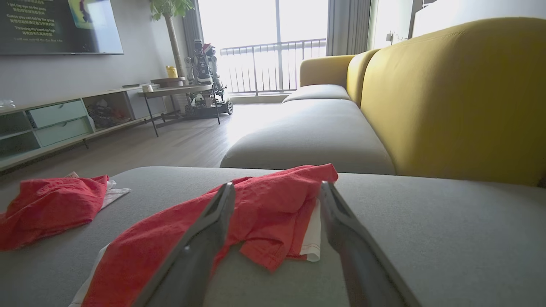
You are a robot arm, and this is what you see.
> checking depth order, pixel (106,191) or pixel (233,137) nearer the camera?
1: pixel (233,137)
2: pixel (106,191)
2: pixel (106,191)
> I want to know how far pixel (136,96) is from the camera.
1: 1.6 m
2: 3.2 m
3: 4.6 m
4: 2.3 m
4: 2.3 m
> Please tell me the depth of pixel (85,126) as seen from the camera.
1: 1.8 m
2: 1.1 m
1: 1.8 m
> camera to pixel (391,31) distance pls
1: 7.4 m
2: 15.4 m
3: 3.6 m
4: 1.7 m
4: 1.7 m
> Find the depth of pixel (81,74).
1: 2.0 m
2: 4.2 m
1: 2.0 m
> Could you estimate how far pixel (210,163) is from the camera?
1: 1.5 m
2: 0.8 m
1: 1.5 m
> Work out how far pixel (210,163) is from pixel (85,126).
1: 5.6 m
2: 2.2 m
3: 1.3 m
4: 3.5 m
3: 1.3 m
